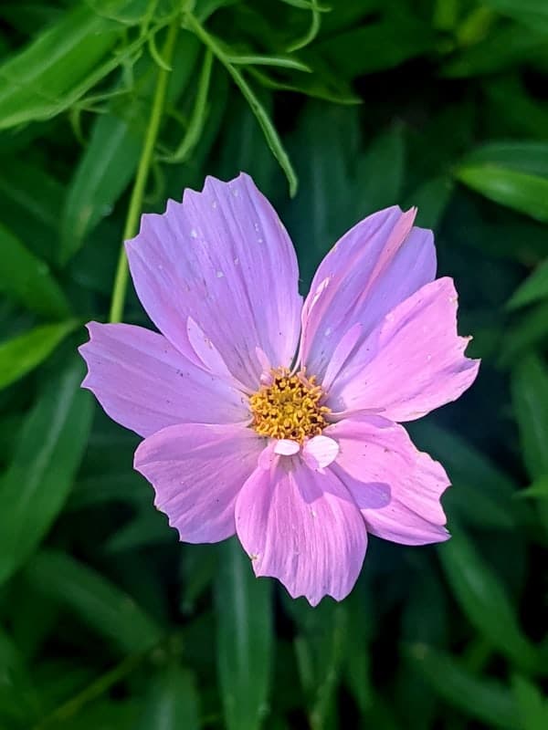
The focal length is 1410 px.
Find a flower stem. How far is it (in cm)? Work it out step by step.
Pixel: (142, 172)
Endpoints: (111, 320), (177, 16)
Size in the image = sqrt((177 - 111)**2 + (320 - 16)**2) = 311 px
Physical size ~ 6.3 cm
Distance = focal length * physical size / size in the image = 1410 * 6.3 / 311 = 28.6 cm
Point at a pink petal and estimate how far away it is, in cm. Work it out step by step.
Pixel: (221, 276)
Endpoints: (172, 201), (276, 365)
Size in the image = sqrt((276 - 172)**2 + (365 - 201)**2) = 194 px
Physical size ~ 3.4 cm
Distance = focal length * physical size / size in the image = 1410 * 3.4 / 194 = 24.7 cm
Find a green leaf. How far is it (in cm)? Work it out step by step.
Pixel: (117, 150)
Endpoints: (58, 257), (186, 33)
Size in the image = sqrt((186 - 58)**2 + (257 - 33)**2) = 258 px
Physical size ~ 5.6 cm
Distance = focal length * physical size / size in the image = 1410 * 5.6 / 258 = 30.6 cm
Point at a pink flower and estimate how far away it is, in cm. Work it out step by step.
Pixel: (285, 382)
Endpoints: (186, 192), (362, 561)
Size in the image = sqrt((362 - 186)**2 + (561 - 192)**2) = 409 px
Physical size ~ 7.1 cm
Distance = focal length * physical size / size in the image = 1410 * 7.1 / 409 = 24.5 cm
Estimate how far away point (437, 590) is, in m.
0.367
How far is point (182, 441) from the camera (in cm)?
23.3
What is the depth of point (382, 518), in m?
0.239
